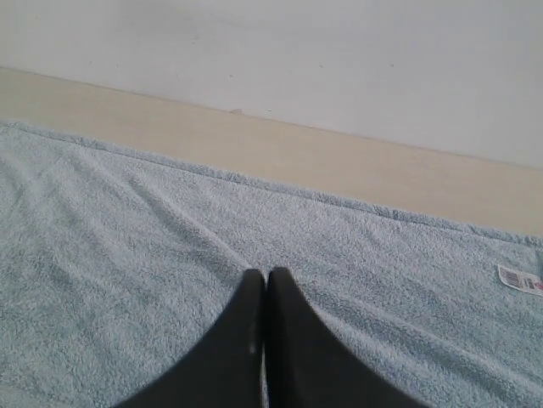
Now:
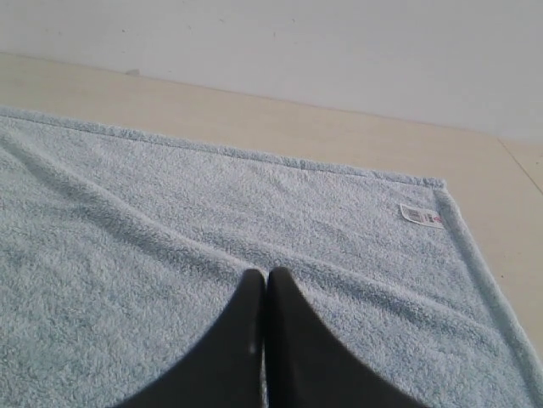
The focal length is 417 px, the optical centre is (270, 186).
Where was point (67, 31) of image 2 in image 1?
[184, 75]
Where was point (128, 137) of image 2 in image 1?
[233, 180]
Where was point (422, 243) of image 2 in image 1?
[519, 312]
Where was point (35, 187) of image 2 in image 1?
[158, 228]
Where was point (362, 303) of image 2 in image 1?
[451, 374]
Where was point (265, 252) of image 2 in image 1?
[355, 310]
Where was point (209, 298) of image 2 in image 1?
hidden
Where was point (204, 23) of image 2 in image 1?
[305, 69]
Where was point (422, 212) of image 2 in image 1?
[522, 276]
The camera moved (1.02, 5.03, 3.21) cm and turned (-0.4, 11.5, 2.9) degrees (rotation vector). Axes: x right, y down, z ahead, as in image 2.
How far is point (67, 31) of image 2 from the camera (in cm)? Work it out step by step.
In image 1: (184, 75)
Lens distortion: small
Corrected for the turn = (184, 75) rotated by (0.4, -11.5, -2.9) degrees = (85, 71)
Parallax in y = 71 - 31 = 40 px
Pixels from centre = 71 - 186 = -115 px
Depth = (focal length · move down - pixels from centre · move ahead) / parallax = (417 · 5.03 - (-115) · 3.21) / 40 = (2097.51 - (-369.15)) / 40 = 2466.66 / 40 = 61.7 cm
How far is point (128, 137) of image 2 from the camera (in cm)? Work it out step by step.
In image 1: (233, 180)
Lens distortion: small
Corrected for the turn = (233, 180) rotated by (0.4, -11.5, -2.9) degrees = (146, 181)
Parallax in y = 181 - 137 = 44 px
Pixels from centre = 181 - 186 = -5 px
Depth = (focal length · move down - pixels from centre · move ahead) / parallax = (417 · 5.03 - (-5) · 3.21) / 44 = (2097.51 - (-16.05)) / 44 = 2113.56 / 44 = 48.0 cm
